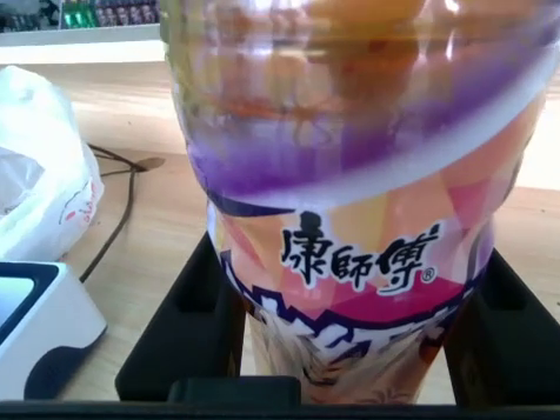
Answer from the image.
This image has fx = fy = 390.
Ranking the bottle located at <364, 175> and the spot at pixel <152, 148> by depth, the farther comes out as the spot at pixel <152, 148>.
In this photo, of the spot at pixel <375, 345> and the spot at pixel <47, 254>, the more distant one is the spot at pixel <47, 254>.
The depth of the spot at pixel <59, 306> is 27 centimeters.
The distance from the camera to the spot at pixel <401, 252> is 7 centimeters.
The camera is separated from the spot at pixel <428, 285> by 7 centimeters.
The spot at pixel <467, 273> appears at a camera distance of 8 centimeters.
Going straight from the bottle located at <364, 175> to the spot at pixel <152, 148> covers 61 centimeters.
The actual distance between the spot at pixel <467, 273> and the spot at pixel <401, 252> is close to 2 centimeters.
